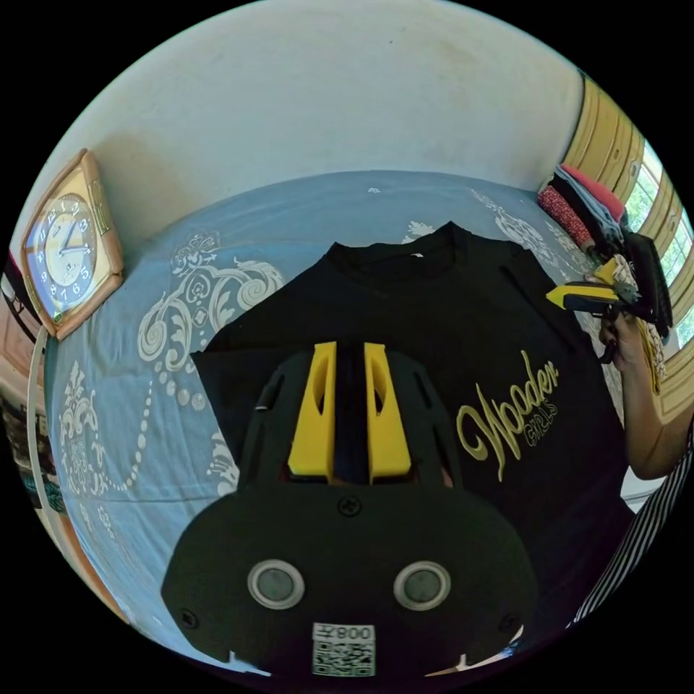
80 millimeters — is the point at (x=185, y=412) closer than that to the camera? no
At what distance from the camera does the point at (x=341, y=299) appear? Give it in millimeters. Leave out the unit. 226
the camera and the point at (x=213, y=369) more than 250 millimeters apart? no
